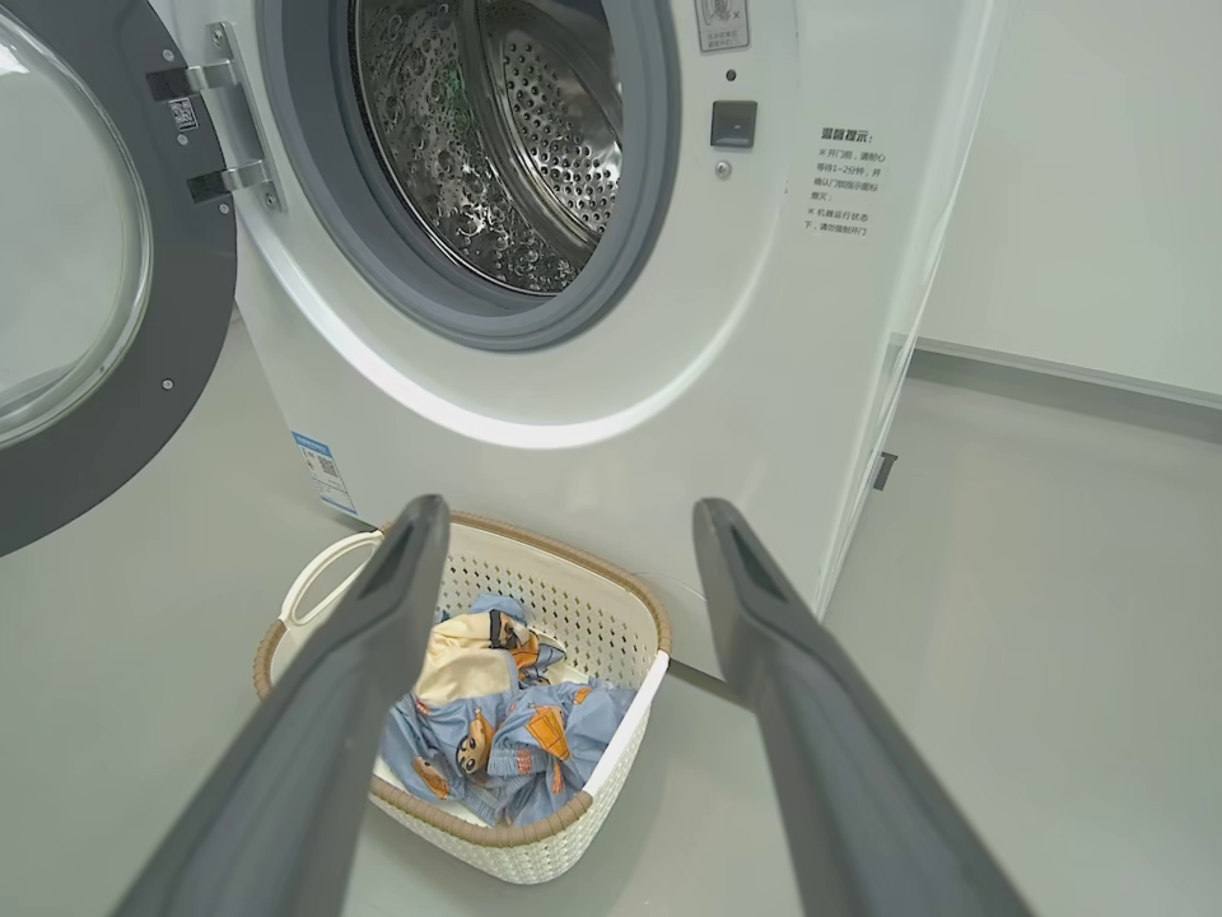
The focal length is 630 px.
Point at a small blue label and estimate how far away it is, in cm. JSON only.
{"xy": [322, 465], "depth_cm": 70.4}
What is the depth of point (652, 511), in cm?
45.9
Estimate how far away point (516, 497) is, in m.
0.537
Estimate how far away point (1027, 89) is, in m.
0.684
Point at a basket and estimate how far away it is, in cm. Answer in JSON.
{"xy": [508, 866], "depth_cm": 40.5}
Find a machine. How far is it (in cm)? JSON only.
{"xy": [786, 340], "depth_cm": 33.6}
